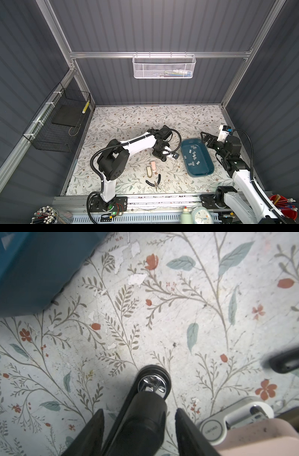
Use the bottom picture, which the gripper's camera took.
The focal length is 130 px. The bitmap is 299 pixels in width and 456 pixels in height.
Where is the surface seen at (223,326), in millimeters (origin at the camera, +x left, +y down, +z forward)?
(-66, -15, 120)

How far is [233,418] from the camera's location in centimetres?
12.7

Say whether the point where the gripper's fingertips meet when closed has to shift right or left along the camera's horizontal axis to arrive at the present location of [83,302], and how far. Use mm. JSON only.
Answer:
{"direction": "left", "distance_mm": 60}

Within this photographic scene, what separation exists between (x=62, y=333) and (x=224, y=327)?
167 mm

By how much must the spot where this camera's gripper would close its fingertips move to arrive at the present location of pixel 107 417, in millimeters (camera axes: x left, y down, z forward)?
(43, 34, 58)

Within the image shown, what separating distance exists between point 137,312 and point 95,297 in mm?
45

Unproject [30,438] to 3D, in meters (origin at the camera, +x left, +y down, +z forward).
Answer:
(0.178, 0.132, 0.173)

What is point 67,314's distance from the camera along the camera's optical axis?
131 millimetres

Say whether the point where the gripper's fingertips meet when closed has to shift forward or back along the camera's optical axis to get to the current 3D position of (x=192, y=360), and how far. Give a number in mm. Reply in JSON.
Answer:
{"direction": "forward", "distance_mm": 35}

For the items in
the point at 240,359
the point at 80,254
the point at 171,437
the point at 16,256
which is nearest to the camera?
the point at 16,256

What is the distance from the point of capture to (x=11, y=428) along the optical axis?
0.17m

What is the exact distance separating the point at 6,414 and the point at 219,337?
0.30m

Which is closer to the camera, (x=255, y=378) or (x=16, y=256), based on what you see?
(x=16, y=256)

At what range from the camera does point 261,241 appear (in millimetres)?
106

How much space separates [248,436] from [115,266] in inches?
6.96

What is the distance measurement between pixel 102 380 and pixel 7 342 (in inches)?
5.23

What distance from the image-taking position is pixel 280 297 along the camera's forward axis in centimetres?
11.2

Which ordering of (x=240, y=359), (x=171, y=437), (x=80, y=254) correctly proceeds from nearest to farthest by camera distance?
(x=80, y=254)
(x=240, y=359)
(x=171, y=437)

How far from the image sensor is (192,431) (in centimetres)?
7.3

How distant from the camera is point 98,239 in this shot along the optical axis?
10.3 cm

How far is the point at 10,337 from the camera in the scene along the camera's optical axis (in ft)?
0.47

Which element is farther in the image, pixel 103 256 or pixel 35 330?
pixel 35 330

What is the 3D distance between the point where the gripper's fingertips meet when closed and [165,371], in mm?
49

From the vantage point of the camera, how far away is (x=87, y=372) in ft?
0.47

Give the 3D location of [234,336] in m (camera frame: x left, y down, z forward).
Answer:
(-0.077, -0.006, 0.121)

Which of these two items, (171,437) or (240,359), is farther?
(171,437)

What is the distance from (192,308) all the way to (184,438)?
9.5 centimetres
